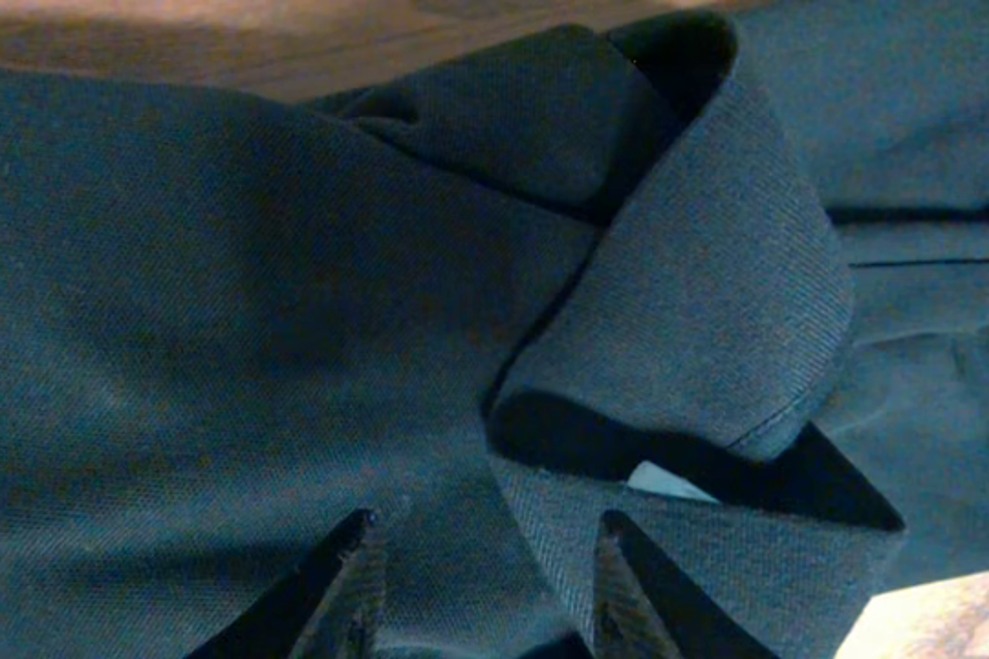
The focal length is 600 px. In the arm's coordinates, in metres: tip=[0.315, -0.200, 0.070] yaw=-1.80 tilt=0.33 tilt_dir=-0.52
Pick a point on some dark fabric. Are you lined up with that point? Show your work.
Dark fabric: pixel (416, 295)
Spot straight below the gripper: (457, 445)
Error right in the image ≈ -0.009 m
Error up in the image ≈ 0.035 m
Image right, in the arm's axes = (cos(yaw), sin(yaw)) = (cos(-1.80), sin(-1.80)) = (-0.227, -0.974)
Image up, in the arm's axes = (-sin(yaw), cos(yaw)) = (0.974, -0.227)
Move = error right × image right + error up × image up = -0.009 × (-0.227, -0.974) + 0.035 × (0.974, -0.227) = (0.036, 0.001) m
Goal = tip + move = (0.315, -0.200) + (0.036, 0.001) = (0.351, -0.199) m
Length of the move = √(0.036² + 0.001²) = 0.036 m
Lined up (within 0.02 m)? 0.036 ≥ 0.02, so no
